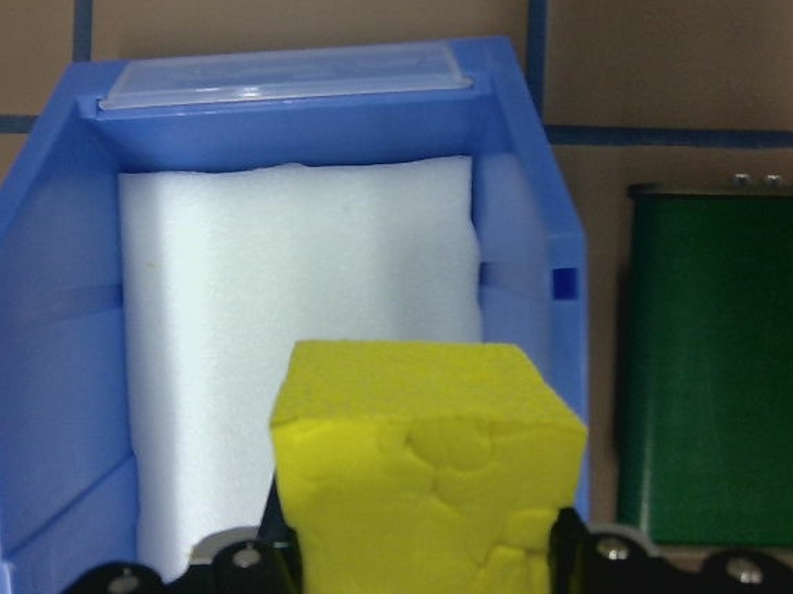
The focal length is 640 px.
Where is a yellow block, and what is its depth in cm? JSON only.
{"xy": [427, 455], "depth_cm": 12.2}
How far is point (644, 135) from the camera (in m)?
0.333
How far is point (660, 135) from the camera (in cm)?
33.3
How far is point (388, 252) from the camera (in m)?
0.307
